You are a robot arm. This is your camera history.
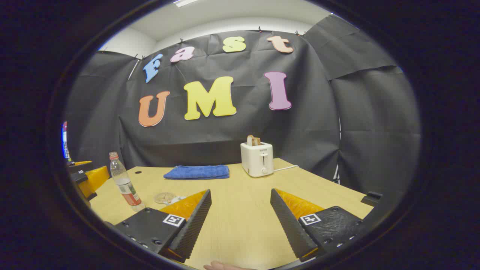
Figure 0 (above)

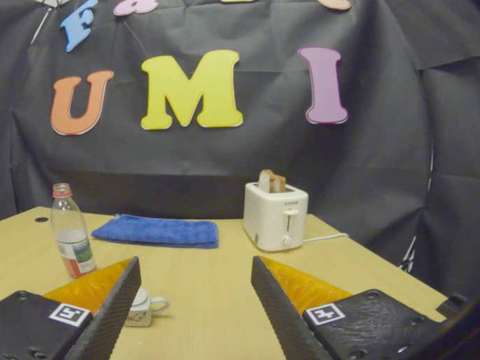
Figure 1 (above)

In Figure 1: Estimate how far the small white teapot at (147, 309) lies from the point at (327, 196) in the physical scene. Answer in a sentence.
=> The distance from the point at (327, 196) to the small white teapot at (147, 309) is 739 mm.
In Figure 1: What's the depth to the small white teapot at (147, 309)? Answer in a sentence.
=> The estimated depth of the small white teapot at (147, 309) from the camera is 247 mm.
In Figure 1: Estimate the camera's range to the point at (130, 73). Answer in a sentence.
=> The point at (130, 73) appears at a camera distance of 768 mm.
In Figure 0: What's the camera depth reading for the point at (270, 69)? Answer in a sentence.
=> The point at (270, 69) sits 743 mm from the camera.
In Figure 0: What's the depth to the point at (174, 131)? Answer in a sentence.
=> The point at (174, 131) has a depth from the camera of 809 mm.
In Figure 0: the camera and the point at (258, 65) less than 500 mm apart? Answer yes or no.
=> no
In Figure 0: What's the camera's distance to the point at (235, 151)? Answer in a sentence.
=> Along the camera's viewing axis, the point at (235, 151) is 840 mm out.
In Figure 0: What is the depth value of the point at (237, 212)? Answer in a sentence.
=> The z-distance from the camera to the point at (237, 212) is 331 mm.
